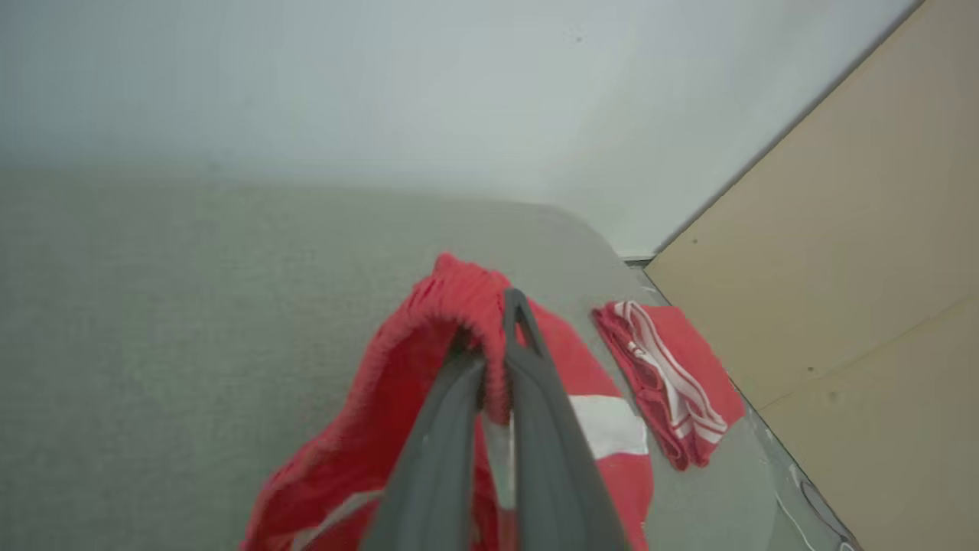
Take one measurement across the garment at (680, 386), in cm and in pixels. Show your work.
Physical span ≈ 15.6 cm
Edges: (631, 301), (715, 447)
Span in the image = √((715 − 631)² + (447 − 301)²) = 168 px
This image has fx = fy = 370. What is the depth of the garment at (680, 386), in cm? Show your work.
Distance from the camera = focal length × physical span / span in the image = 370 × 15.6 / 168 = 34.4 cm
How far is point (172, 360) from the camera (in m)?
0.193
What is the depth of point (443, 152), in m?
0.572
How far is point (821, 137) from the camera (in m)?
0.962
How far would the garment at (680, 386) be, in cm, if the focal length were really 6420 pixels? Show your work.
Distance from the camera = focal length × physical span / span in the image = 6420 × 15.6 / 168 = 596.1 cm
